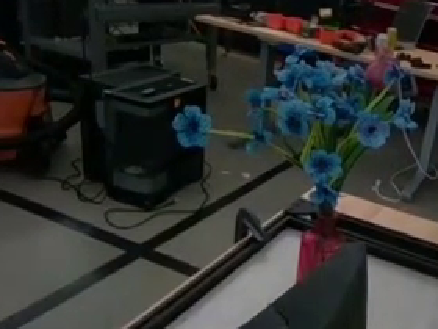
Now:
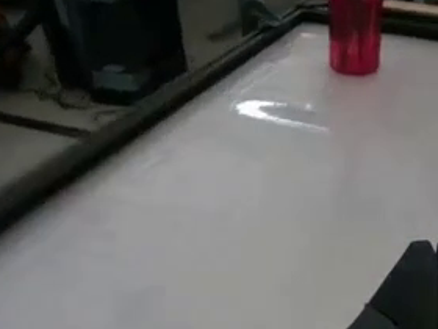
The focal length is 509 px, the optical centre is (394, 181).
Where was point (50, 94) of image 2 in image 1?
[72, 185]
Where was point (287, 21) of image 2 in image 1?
[271, 231]
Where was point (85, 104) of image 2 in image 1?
[101, 198]
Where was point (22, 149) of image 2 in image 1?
[33, 239]
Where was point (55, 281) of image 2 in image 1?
out of view
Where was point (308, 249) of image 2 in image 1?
out of view
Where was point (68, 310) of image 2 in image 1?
out of view
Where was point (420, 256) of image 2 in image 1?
on the gripper
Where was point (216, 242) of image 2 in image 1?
out of view
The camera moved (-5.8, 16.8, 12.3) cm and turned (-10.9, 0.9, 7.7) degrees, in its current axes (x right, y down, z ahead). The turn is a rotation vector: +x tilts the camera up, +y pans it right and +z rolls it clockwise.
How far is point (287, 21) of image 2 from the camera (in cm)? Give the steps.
Same point in image 1: (271, 231)
Lens distortion: small
Without the rotation = (271, 231) rotated by (10.9, -0.9, -7.7) degrees = (264, 151)
Parallax in y = 151 − 21 = 130 px
Pixels from centre = 151 − 181 = -30 px
Depth = (focal length × move down − pixels from centre × move ahead) ÷ parallax = (509 × 16.8 − (-30) × 12.3) ÷ 130 = (8551.2 − (-369)) ÷ 130 = 8920.2 ÷ 130 = 68.6 cm
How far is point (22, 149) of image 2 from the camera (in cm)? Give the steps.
Same point in image 1: (33, 239)
Lens distortion: too large to triangulate
Depth by eye ≈ 195.2 cm
